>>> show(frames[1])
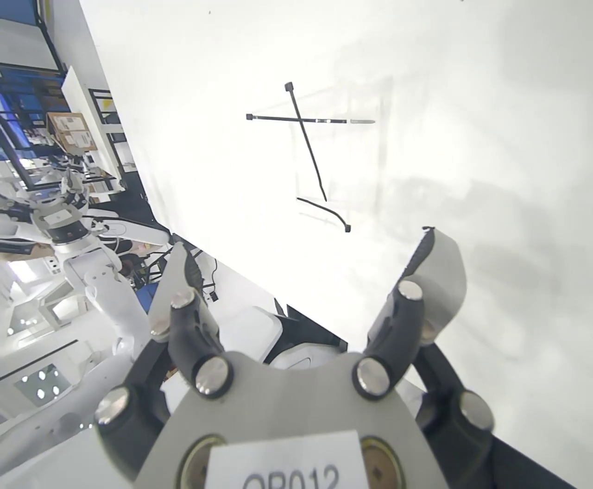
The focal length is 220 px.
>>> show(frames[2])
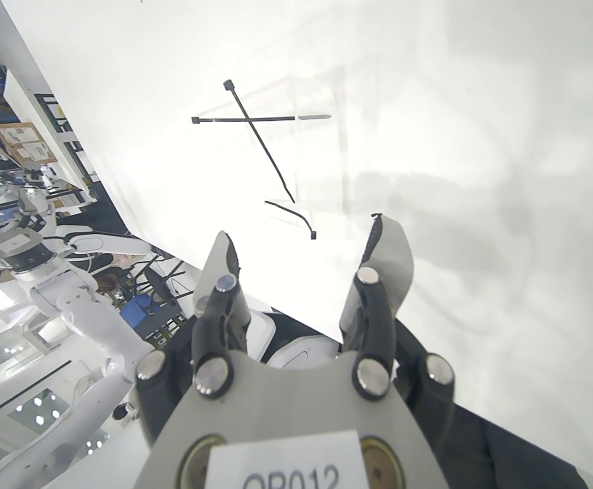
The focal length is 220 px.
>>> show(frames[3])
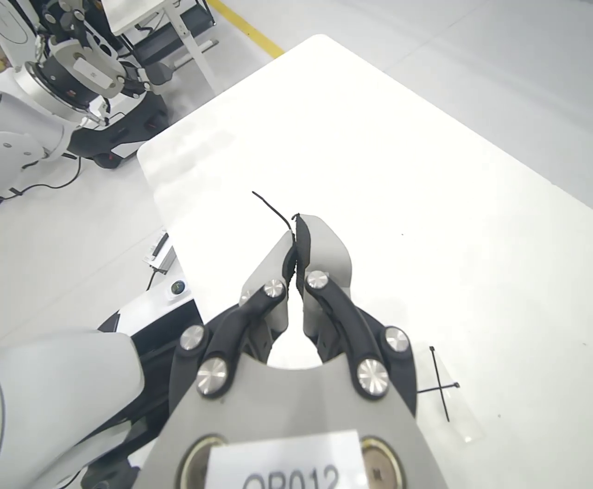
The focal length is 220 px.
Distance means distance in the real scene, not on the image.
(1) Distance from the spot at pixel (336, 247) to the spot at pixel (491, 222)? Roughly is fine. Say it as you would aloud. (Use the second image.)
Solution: four inches
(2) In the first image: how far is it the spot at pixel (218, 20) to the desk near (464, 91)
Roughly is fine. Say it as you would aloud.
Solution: ten inches
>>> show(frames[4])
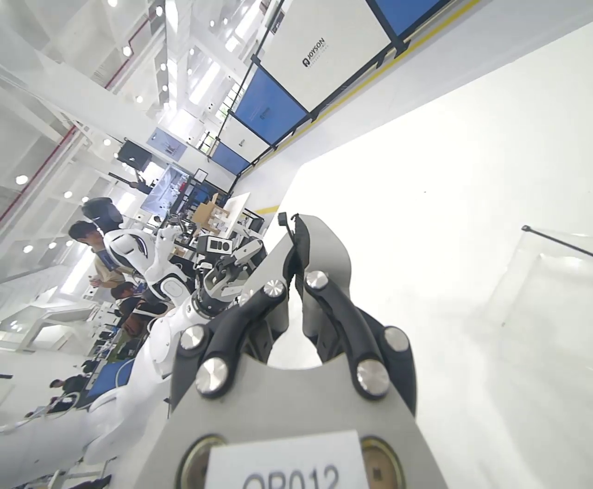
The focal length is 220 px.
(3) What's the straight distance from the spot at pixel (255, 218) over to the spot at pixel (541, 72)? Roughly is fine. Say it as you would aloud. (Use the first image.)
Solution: eleven inches
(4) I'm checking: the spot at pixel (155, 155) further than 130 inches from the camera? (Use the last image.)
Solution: yep
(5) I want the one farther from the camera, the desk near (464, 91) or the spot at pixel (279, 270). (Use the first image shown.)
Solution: the spot at pixel (279, 270)
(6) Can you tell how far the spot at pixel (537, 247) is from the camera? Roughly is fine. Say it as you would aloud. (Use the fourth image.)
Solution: eight inches
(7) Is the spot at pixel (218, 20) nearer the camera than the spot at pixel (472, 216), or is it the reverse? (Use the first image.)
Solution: the spot at pixel (472, 216)
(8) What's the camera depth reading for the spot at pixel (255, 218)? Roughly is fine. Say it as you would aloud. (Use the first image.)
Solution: twelve inches
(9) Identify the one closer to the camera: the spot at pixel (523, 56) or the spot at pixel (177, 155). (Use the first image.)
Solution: the spot at pixel (523, 56)
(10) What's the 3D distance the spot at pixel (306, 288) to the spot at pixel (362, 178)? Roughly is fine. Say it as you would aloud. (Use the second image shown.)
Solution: six inches
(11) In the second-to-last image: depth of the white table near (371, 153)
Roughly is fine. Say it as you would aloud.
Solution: sixteen inches
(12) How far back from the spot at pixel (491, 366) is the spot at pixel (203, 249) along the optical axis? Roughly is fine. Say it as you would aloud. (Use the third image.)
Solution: five inches
